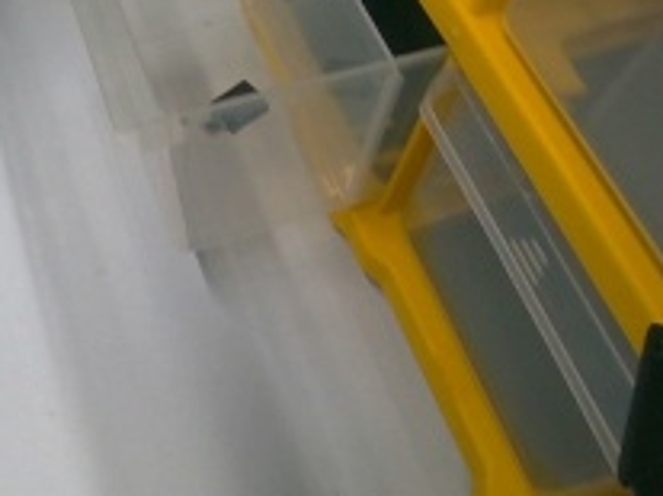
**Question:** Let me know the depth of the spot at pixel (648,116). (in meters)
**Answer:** 0.156m

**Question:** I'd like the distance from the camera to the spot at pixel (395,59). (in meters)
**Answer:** 0.198m

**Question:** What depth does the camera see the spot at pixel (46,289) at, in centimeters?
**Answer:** 25.7cm

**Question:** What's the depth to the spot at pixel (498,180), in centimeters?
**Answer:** 18.9cm

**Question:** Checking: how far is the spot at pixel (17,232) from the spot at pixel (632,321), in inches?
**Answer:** 8.6in

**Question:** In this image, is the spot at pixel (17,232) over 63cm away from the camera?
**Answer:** No

